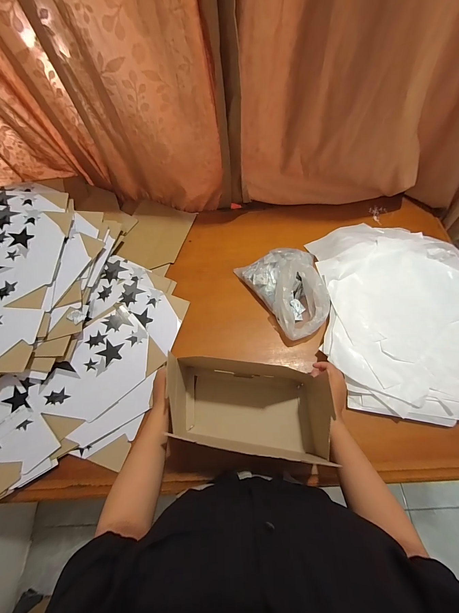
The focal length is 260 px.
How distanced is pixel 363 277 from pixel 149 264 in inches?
23.58

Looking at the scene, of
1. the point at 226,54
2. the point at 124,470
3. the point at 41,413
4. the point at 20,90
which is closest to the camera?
the point at 124,470

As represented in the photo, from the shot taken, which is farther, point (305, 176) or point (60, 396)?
point (305, 176)

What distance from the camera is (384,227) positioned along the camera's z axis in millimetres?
790

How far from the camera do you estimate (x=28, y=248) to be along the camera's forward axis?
2.110 feet

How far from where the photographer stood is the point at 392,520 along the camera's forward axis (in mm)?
364

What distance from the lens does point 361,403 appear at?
0.57 m

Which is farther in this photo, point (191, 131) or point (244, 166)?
point (244, 166)

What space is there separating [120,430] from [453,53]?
3.443 feet

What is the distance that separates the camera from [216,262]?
784 mm

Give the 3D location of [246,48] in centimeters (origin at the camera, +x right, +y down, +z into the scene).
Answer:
(3.3, -48.9, 49.3)

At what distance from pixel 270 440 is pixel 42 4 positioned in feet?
2.92

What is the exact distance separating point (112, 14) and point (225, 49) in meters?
0.20

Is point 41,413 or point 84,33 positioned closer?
point 84,33

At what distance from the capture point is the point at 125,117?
0.57 meters

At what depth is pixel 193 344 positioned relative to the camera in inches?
25.20

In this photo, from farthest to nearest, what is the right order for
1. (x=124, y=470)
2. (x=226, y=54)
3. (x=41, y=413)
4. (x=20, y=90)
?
(x=20, y=90) > (x=41, y=413) > (x=226, y=54) > (x=124, y=470)

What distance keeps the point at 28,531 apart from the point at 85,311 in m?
1.20

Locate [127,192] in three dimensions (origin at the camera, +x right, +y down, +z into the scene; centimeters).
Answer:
(-33.3, -37.3, 85.0)

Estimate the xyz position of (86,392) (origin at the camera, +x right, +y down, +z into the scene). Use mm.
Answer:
(-328, 198, 595)

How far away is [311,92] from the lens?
56.4cm

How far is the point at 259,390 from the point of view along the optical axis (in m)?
0.61

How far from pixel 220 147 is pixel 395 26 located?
37.8cm
